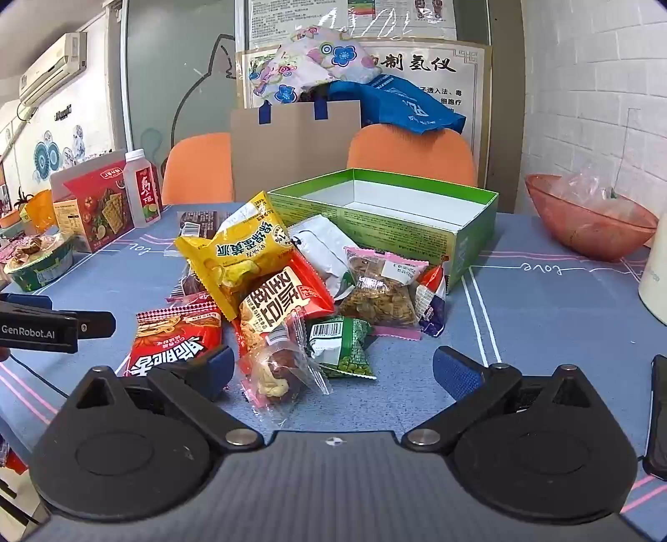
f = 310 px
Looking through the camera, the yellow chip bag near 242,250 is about 25.7 centimeters away.
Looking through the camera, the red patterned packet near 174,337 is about 21.5 centimeters away.
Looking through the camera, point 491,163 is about 99.1 centimeters away.
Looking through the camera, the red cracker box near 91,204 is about 41.7 centimeters away.
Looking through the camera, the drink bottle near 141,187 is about 49.8 centimeters away.
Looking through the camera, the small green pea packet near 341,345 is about 20.4 centimeters away.
